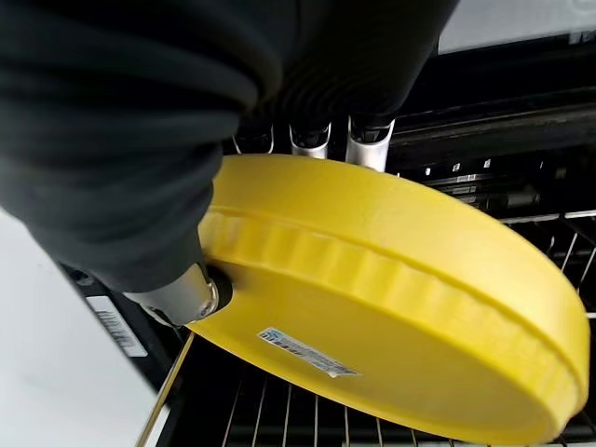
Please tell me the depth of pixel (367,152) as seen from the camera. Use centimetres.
12.6
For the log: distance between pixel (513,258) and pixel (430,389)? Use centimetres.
8.3
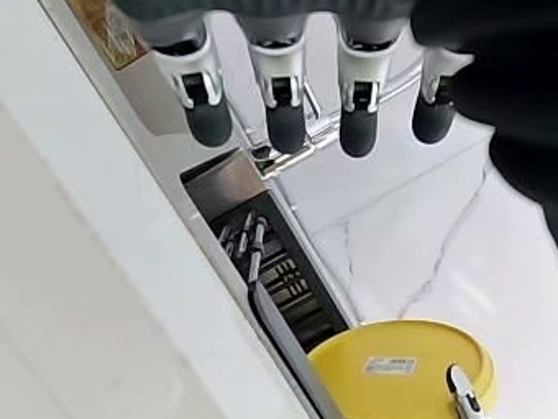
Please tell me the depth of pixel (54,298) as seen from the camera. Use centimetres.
18.0
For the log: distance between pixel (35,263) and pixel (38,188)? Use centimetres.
2.5
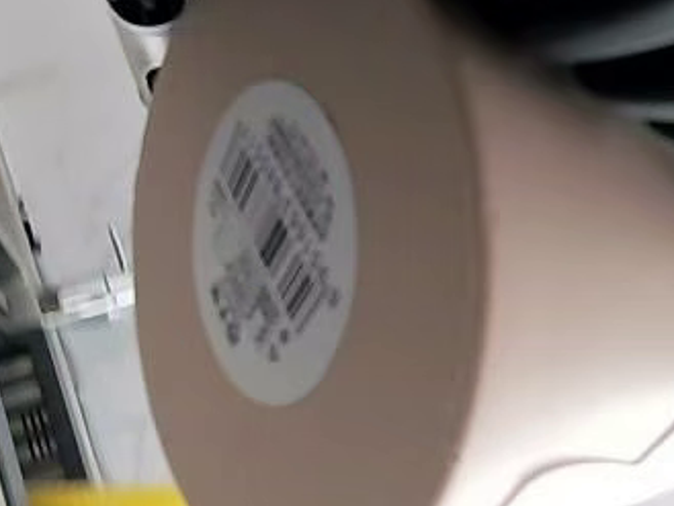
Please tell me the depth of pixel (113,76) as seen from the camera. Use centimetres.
99.0
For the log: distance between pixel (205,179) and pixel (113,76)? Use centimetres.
98.0
